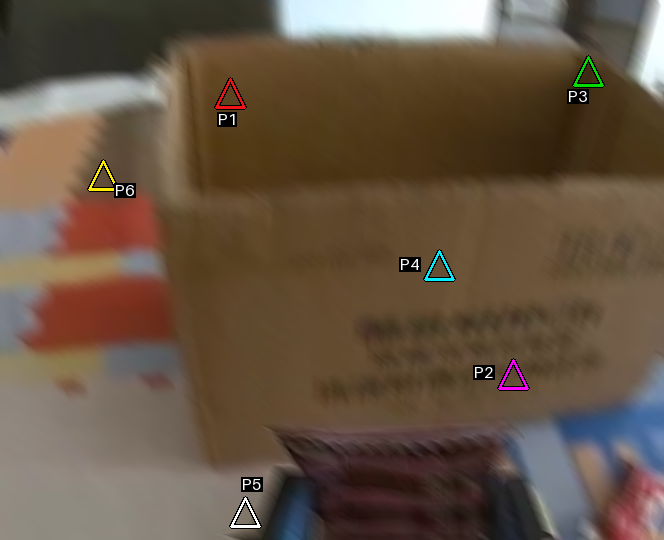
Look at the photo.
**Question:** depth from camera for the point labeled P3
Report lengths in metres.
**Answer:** 0.322 m from the camera.

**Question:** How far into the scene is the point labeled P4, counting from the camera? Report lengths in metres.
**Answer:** Around 0.211 m.

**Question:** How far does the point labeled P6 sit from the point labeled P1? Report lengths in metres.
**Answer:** Close to 0.224 m.

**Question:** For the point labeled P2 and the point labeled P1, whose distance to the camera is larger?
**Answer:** The point labeled P1 is further away.

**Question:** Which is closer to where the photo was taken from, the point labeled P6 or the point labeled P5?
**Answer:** The point labeled P5 is closer.

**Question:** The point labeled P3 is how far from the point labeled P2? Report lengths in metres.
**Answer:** approx 0.186 m

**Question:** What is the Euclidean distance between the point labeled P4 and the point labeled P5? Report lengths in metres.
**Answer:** It's about 0.146 m.

